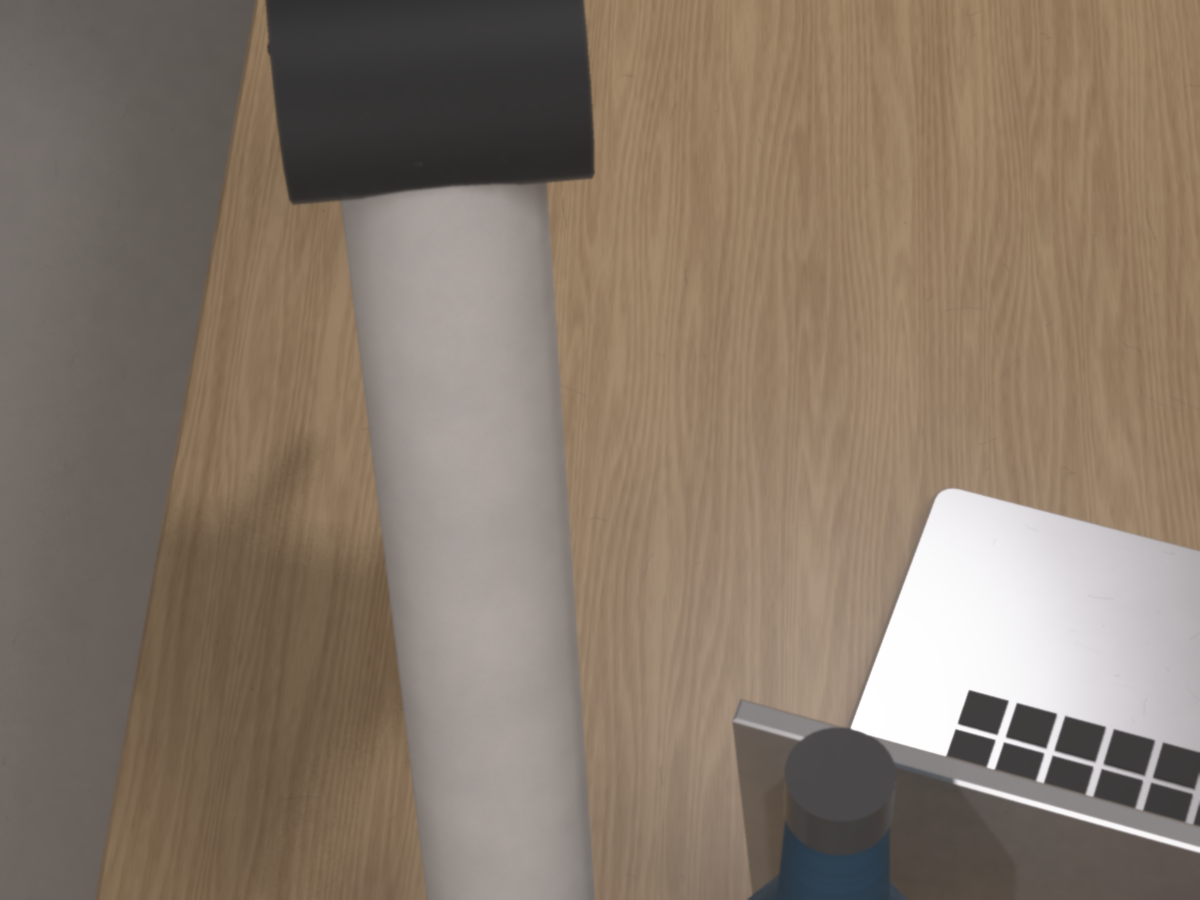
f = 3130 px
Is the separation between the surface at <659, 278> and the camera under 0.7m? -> no
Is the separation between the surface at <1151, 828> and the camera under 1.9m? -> yes
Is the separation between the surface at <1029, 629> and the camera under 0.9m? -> no
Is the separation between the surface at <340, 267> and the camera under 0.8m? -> no
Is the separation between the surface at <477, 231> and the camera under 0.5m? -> no
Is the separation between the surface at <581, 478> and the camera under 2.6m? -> yes
